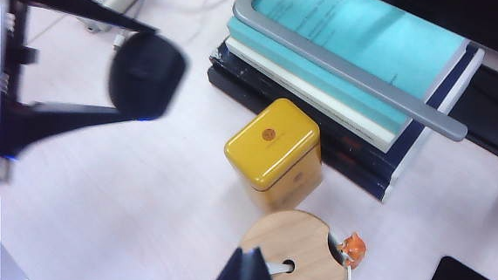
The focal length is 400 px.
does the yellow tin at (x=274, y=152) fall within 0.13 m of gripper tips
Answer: no
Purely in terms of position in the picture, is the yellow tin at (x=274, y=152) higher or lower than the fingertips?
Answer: higher
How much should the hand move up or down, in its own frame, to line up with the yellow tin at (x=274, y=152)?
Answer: down by 0.150 m
